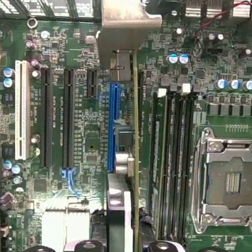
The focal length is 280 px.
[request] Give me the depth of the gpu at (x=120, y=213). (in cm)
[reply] 13.0 cm
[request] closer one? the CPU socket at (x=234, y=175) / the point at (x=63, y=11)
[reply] The point at (x=63, y=11)
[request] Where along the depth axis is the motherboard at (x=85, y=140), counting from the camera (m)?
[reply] 0.259 m
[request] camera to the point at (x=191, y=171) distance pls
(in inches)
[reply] 10.6 in
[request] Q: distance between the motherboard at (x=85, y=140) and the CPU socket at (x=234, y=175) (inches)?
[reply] 5.7 in
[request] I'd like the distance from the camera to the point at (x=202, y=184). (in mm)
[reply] 270 mm
